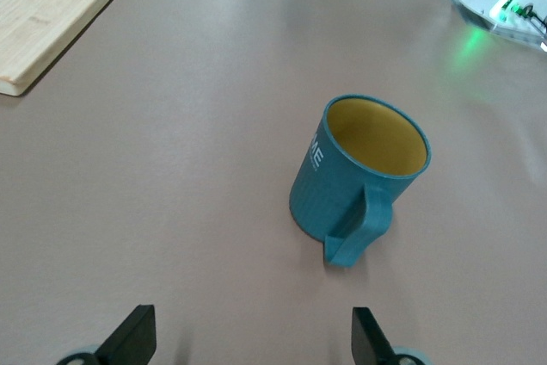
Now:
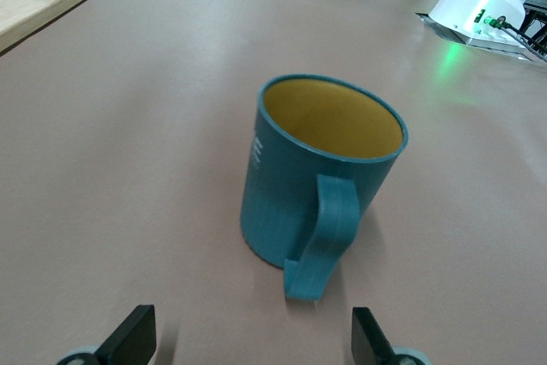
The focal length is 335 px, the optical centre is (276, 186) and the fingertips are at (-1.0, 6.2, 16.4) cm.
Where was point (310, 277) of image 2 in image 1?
[349, 252]
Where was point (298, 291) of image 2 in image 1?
[338, 260]
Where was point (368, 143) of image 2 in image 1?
[401, 159]
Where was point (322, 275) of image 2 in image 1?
[357, 252]
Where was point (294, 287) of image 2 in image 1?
[336, 257]
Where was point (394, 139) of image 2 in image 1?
[420, 157]
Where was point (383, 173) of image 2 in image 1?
[409, 183]
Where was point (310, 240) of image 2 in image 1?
[354, 230]
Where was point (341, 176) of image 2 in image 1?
[381, 186]
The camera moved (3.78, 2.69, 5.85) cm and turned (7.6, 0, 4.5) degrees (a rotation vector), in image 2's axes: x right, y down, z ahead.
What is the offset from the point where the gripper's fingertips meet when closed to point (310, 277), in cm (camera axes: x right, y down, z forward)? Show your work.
Match in image 1: (349, 252)
Lens distortion: small
Corrected for the turn = (349, 252) rotated by (-7.6, 0, -4.5) degrees = (358, 293)
Disparity in x = 358 − 310 = 48 px
Pixels from centre = 358 − 276 = 82 px
Depth = (focal length × move right − pixels from centre × move ahead) ÷ disparity = (335 × 3.78 − 82 × 5.85) ÷ 48 = (1266.3 − 479.7) ÷ 48 = 786.6 ÷ 48 = 16.4 cm
Right of the camera = (x − centre x) × depth ÷ focal length = (310 − 276) × 16.4 ÷ 335 = 1.7 cm
Down from the camera = (y − centre y) × depth ÷ focal length = (277 − 186) × 16.4 ÷ 335 = 4.5 cm
Offset = (right, down, depth) − fingertips = (1.7, 4.5, 16.4) − (-1.0, 6.2, 16.4) = (2.7, -1.7, 0.0) cm
Between the fingers? maybe
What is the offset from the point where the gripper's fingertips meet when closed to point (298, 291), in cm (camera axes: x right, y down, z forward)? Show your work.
Match in image 1: (338, 260)
Lens distortion: small
Corrected for the turn = (338, 260) rotated by (-7.6, 0, -4.5) degrees = (348, 303)
Disparity in x = 348 − 298 = 50 px
Pixels from centre = 348 − 276 = 72 px
Depth = (focal length × move right − pixels from centre × move ahead) ÷ disparity = (335 × 3.78 − 72 × 5.85) ÷ 50 = (1266.3 − 421.2) ÷ 50 = 845.1 ÷ 50 = 16.9 cm
Right of the camera = (x − centre x) × depth ÷ focal length = (298 − 276) × 16.9 ÷ 335 = 1.1 cm
Down from the camera = (y − centre y) × depth ÷ focal length = (291 − 186) × 16.9 ÷ 335 = 5.3 cm
Offset = (right, down, depth) − fingertips = (1.1, 5.3, 16.9) − (-1.0, 6.2, 16.4) = (2.1, -0.9, 0.5) cm
Between the fingers? maybe
